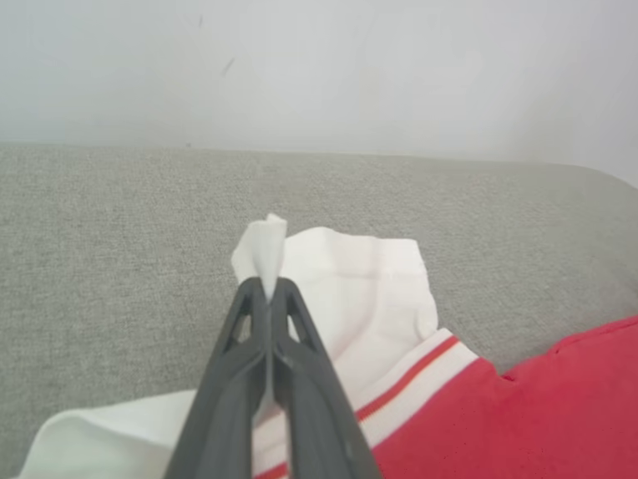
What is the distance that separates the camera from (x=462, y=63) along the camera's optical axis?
0.541 meters

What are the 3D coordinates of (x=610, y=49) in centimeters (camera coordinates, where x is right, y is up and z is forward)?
(40.1, 26.1, 63.2)

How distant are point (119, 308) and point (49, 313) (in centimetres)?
2.6

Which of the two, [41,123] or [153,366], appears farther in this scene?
[41,123]

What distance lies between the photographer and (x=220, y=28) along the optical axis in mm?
376

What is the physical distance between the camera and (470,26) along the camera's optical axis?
1.682 feet

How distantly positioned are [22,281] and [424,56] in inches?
19.45

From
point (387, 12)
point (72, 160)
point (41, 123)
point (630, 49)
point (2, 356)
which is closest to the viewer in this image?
point (2, 356)

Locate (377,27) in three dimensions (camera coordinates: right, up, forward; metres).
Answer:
(0.059, 0.223, 0.455)

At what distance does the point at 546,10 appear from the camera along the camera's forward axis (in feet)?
1.793

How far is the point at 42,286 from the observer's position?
14.2cm

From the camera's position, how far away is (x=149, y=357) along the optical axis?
0.139m

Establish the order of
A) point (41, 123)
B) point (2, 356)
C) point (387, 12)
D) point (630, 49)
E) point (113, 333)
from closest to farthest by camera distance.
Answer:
point (2, 356) → point (113, 333) → point (41, 123) → point (387, 12) → point (630, 49)

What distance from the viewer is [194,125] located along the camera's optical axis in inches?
16.55

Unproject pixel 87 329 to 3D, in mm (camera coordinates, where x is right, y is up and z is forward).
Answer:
(-87, -33, 136)

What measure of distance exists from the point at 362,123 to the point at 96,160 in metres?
0.363

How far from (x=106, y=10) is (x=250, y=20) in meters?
0.129

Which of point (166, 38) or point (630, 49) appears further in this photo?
point (630, 49)

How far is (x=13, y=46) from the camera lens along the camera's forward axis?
29.9 cm

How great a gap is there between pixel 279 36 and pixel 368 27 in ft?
0.334

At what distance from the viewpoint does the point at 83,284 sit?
15.1 cm

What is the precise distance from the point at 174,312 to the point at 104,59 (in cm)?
29.3
